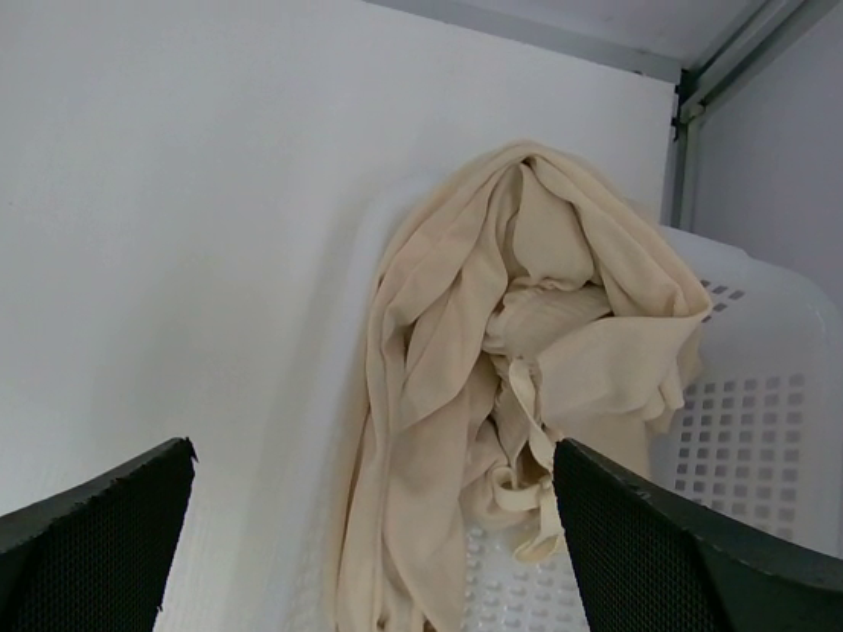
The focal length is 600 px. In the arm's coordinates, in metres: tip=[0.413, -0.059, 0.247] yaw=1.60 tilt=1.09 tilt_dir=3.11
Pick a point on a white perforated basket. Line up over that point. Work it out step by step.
White perforated basket: pixel (759, 411)
Spot straight below the gripper: (337, 475)
Gap right in the image ~ 0.240 m
Gap up in the image ~ 0.039 m
Image right, in the arm's axes = (cos(yaw), sin(yaw)) = (cos(1.60), sin(1.60)) = (-0.029, 1.000)
Image up, in the arm's axes = (-sin(yaw), cos(yaw)) = (-1.000, -0.029)
Move = gap right * image right + gap up * image up = 0.240 * (-0.029, 1.000) + 0.039 * (-1.000, -0.029) = (-0.046, 0.239) m
Goal = tip + move = (0.413, -0.059) + (-0.046, 0.239) = (0.367, 0.180) m
Length of the move = sqrt((-0.046)**2 + 0.239**2) = 0.243 m
Already lined up (within 0.02 m)? 0.243 >= 0.02, so no
